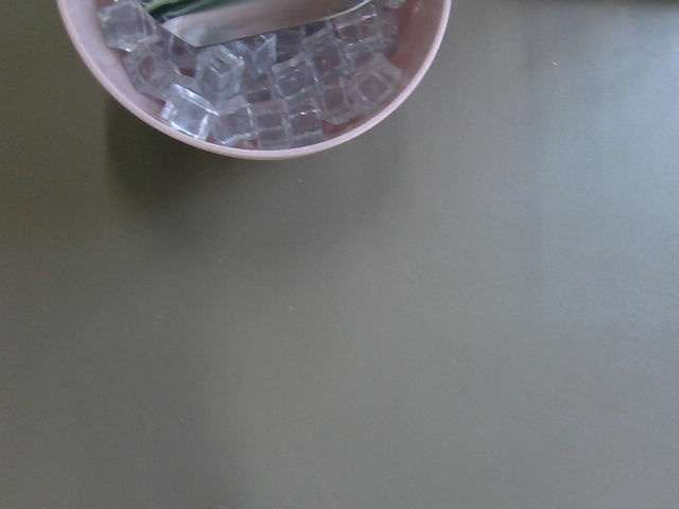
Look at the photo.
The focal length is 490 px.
Can you tell how far the surface at x=120, y=333 is from the camera? 319 millimetres
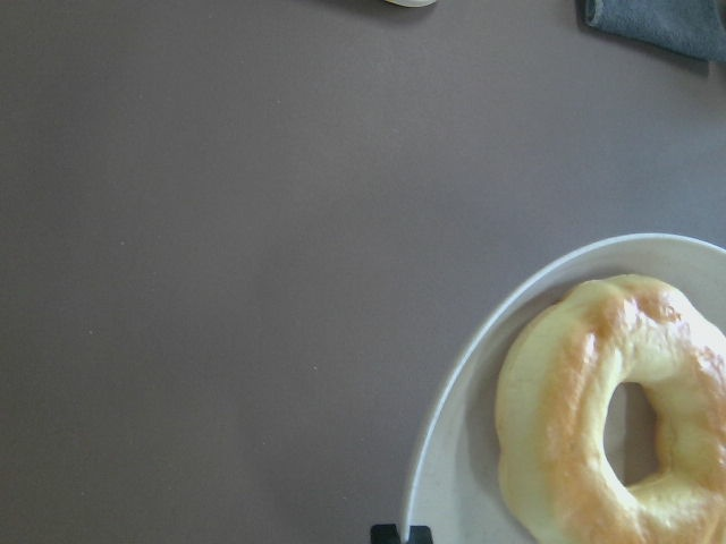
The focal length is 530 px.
Can you tell how far the surface at x=287, y=474 is from the camera? 251 millimetres
